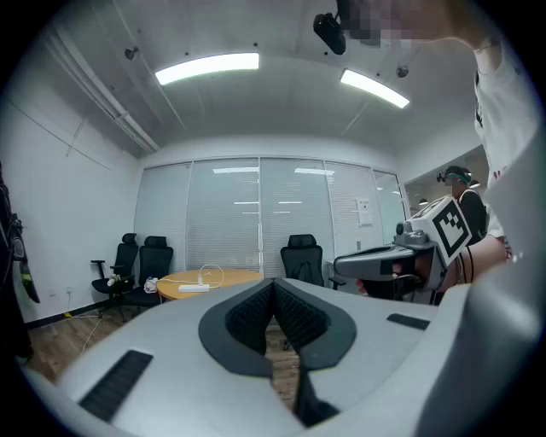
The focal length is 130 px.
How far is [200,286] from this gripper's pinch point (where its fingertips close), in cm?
99.2

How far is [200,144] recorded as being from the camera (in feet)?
6.013

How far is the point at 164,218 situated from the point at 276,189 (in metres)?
1.762

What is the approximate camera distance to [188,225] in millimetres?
1639

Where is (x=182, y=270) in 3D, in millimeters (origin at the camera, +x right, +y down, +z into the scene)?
(-1259, 759, 1540)

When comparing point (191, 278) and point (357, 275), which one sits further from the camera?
point (191, 278)

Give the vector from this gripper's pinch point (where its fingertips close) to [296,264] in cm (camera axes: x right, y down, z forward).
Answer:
(27.8, 49.2, 130.4)

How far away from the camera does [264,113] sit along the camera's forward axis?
2.005 metres

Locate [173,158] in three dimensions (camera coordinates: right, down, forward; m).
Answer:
(-1.663, -0.996, 1.760)

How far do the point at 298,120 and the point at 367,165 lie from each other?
1562 millimetres

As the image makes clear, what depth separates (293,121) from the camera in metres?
2.028

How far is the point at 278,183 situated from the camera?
1.828 meters

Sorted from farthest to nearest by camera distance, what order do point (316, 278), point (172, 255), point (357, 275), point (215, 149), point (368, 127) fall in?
point (368, 127) → point (215, 149) → point (172, 255) → point (316, 278) → point (357, 275)

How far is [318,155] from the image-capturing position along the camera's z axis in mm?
1973

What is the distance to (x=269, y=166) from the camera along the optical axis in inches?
73.31

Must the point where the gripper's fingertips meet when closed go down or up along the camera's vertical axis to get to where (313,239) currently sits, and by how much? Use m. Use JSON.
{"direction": "down", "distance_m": 0.218}

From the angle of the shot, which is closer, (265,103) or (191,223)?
(191,223)

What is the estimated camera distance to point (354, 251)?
1759mm

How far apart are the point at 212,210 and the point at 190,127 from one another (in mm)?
1719

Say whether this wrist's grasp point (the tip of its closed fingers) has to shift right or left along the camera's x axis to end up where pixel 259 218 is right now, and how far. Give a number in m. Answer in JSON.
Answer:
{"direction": "left", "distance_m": 0.169}

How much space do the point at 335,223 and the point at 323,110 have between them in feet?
7.507

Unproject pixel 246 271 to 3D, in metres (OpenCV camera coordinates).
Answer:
(-0.306, 0.661, 1.457)

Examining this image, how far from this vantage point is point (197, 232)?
1637 millimetres

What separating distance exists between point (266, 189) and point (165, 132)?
239.1 centimetres

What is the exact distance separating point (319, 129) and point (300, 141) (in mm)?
527

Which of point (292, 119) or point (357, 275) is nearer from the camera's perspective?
point (357, 275)

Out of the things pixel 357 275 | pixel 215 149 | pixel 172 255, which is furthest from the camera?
pixel 215 149
